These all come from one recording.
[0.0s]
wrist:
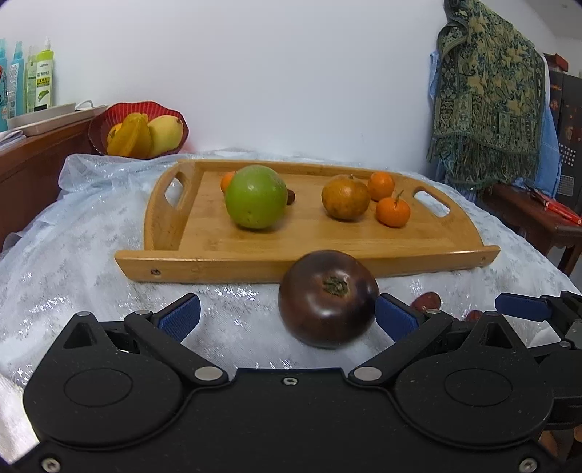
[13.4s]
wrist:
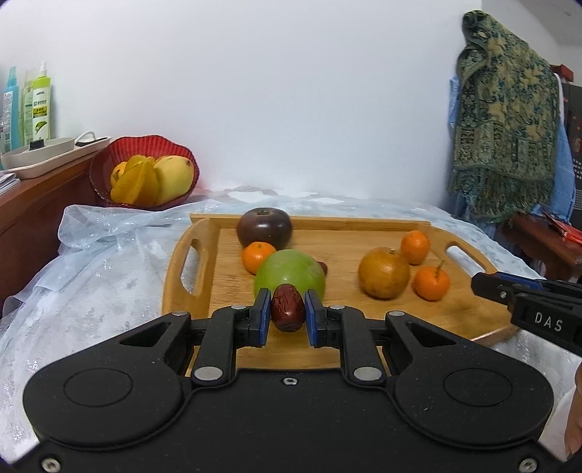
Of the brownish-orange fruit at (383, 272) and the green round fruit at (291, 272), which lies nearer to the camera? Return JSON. {"value": "green round fruit"}
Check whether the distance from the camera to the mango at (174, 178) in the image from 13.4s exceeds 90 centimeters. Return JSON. {"value": false}
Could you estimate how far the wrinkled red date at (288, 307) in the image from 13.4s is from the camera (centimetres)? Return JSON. {"value_cm": 13.2}
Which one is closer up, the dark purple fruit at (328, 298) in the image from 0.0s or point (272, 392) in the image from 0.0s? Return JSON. {"value": "point (272, 392) in the image from 0.0s"}
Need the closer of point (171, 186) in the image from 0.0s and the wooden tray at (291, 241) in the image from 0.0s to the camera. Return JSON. {"value": "wooden tray at (291, 241) in the image from 0.0s"}
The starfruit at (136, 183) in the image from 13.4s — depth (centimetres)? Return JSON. {"value_cm": 37.6}
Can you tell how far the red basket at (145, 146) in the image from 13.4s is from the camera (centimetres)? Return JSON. {"value_cm": 50.9}
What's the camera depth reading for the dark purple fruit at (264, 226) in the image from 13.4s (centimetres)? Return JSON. {"value_cm": 29.9}
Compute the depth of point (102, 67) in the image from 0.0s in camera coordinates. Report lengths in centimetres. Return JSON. {"value_cm": 48.5}
